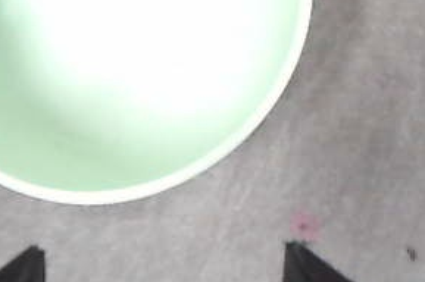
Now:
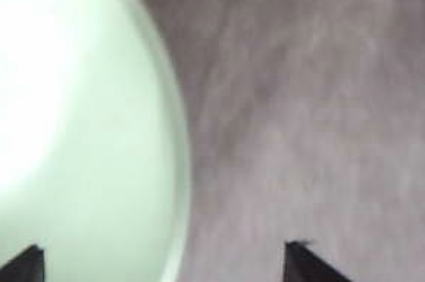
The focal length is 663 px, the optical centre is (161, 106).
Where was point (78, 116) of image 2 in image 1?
[209, 36]
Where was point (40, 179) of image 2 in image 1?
[176, 84]
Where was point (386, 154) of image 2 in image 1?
out of view
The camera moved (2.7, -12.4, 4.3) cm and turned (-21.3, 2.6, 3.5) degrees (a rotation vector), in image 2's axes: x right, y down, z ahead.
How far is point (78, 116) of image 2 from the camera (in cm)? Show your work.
In image 1: (209, 36)
Lens distortion: small
With the camera's turn undone = (209, 36) rotated by (21.3, -2.6, -3.5) degrees = (169, -238)
Disparity in y = -238 - 116 = -354 px
Pixels from centre = -238 - 106 = -344 px
Depth = (focal length · move down - pixels from centre · move ahead) / disparity = (663 · (-12.4) - (-344) · 4.3) / (-354) = (-8221.2 - (-1479.2)) / (-354) = -6742 / (-354) = 19.0 cm
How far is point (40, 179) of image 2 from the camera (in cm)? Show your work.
In image 1: (176, 84)
Lens distortion: small
With the camera's turn undone = (176, 84) rotated by (21.3, -2.6, -3.5) degrees = (136, -178)
Disparity in y = -178 - 179 = -357 px
Pixels from centre = -178 - 106 = -284 px
Depth = (focal length · move down - pixels from centre · move ahead) / disparity = (663 · (-12.4) - (-284) · 4.3) / (-357) = (-8221.2 - (-1221.2)) / (-357) = -7000 / (-357) = 19.6 cm
